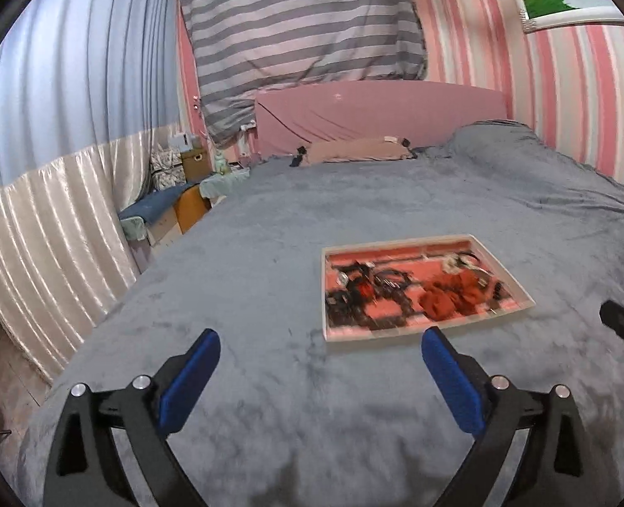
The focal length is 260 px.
**Question:** So how far away from us is the spot at pixel column 391, row 117 in this picture?
**Answer:** It's 1.602 metres away.

**Question:** closest to cam between the spot at pixel column 314, row 461 and the spot at pixel column 143, row 101?
**Answer:** Looks like the spot at pixel column 314, row 461.

**Question:** How far off is the spot at pixel column 342, row 387 from the spot at pixel column 143, row 101?
**Answer:** Just about 2.149 metres.

**Question:** Depth reading at the spot at pixel column 312, row 308?
**Answer:** I'd say 0.417 metres.

**Question:** From this vantage point, how far off is the spot at pixel column 342, row 387?
**Answer:** Looks like 0.281 metres.

**Question:** The spot at pixel column 140, row 210 and the spot at pixel column 400, row 172: which one is nearer to the camera?
**Answer:** the spot at pixel column 400, row 172

**Question:** how far is the spot at pixel column 314, row 461 from the spot at pixel column 391, row 117 in real life
**Answer:** ~1.923 metres

